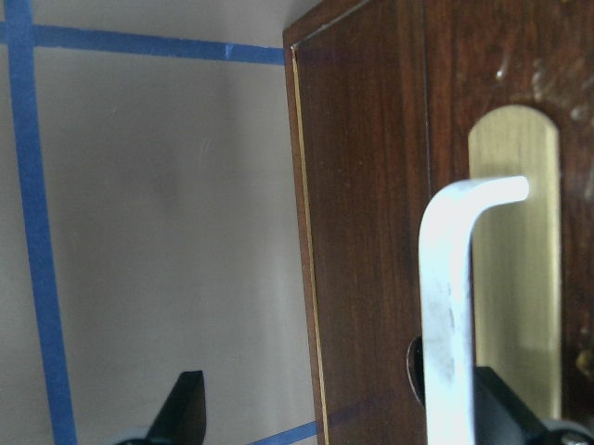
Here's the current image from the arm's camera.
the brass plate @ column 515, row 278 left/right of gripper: Right.
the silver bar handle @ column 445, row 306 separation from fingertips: 58 mm.
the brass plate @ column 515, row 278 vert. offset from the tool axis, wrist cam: 43 mm up.
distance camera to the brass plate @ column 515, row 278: 136 mm.
